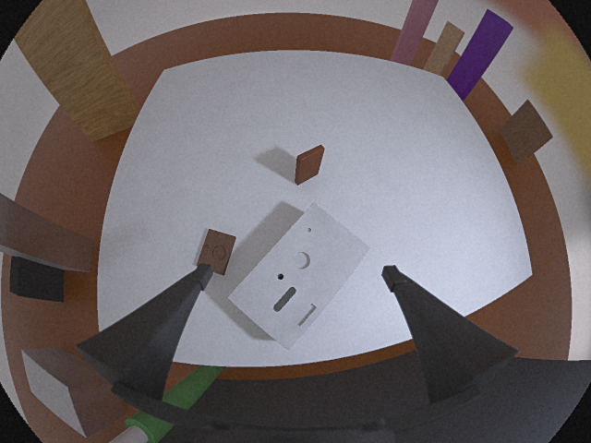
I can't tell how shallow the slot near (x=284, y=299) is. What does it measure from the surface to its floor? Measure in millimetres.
22
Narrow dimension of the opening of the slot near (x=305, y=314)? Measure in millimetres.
10
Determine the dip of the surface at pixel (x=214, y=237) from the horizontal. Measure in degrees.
0
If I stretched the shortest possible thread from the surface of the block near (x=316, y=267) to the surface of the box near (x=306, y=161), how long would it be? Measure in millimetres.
68
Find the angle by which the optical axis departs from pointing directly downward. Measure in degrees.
19
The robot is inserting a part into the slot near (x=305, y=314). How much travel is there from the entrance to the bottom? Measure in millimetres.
5
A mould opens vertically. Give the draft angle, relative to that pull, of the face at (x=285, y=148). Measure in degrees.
90
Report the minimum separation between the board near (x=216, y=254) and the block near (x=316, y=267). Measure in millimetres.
42
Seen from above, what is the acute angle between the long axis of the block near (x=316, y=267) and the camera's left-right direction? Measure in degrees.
50
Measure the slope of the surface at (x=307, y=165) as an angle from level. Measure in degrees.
90
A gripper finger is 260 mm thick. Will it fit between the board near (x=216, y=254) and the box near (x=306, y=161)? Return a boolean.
False
